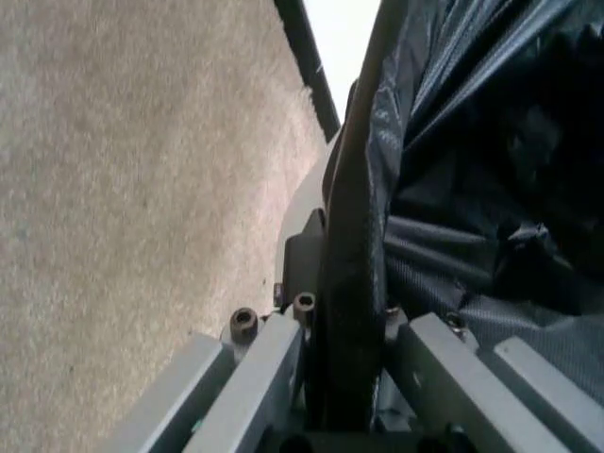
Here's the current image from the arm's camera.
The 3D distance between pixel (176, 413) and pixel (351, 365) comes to 46 mm.
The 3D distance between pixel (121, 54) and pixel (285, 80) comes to 323 mm.
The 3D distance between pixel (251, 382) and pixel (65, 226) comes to 310 mm.
